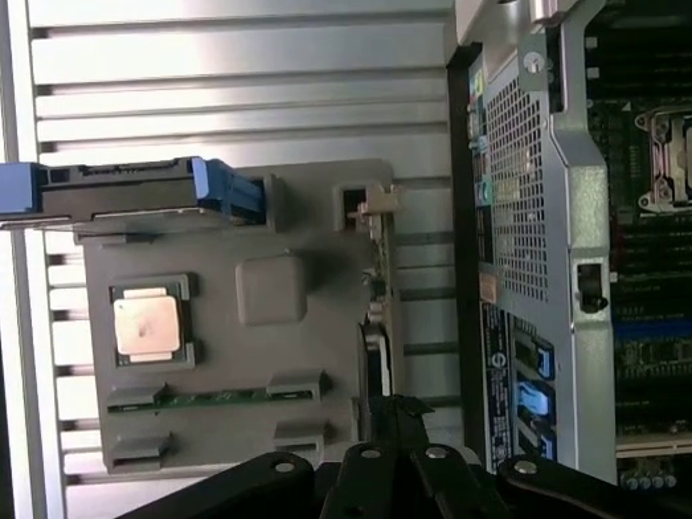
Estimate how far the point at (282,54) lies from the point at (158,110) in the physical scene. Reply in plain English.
roughly 9.7 cm

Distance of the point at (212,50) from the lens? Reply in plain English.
I'd say 37.1 cm.

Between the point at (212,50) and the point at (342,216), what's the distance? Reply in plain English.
Just about 15.6 cm.

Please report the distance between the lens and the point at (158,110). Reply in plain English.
About 37.4 cm from the camera.

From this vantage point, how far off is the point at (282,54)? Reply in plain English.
Roughly 37.0 cm from the viewpoint.

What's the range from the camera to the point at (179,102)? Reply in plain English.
I'd say 37.4 cm.

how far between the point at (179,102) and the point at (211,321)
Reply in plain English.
Best guess: 15.7 cm.

